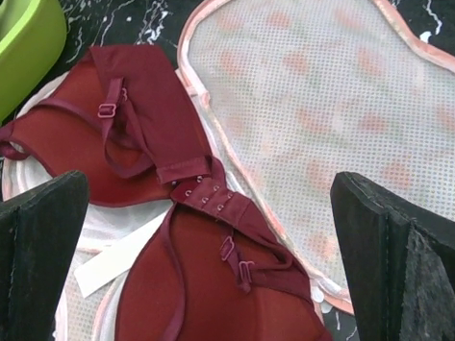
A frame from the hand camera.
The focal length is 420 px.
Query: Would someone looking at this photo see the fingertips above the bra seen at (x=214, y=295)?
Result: Yes.
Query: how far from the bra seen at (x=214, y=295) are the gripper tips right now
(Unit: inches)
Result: Something like 6.1 in.
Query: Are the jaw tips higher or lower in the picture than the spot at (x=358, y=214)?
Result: In the picture, the jaw tips appear higher than the spot at (x=358, y=214).
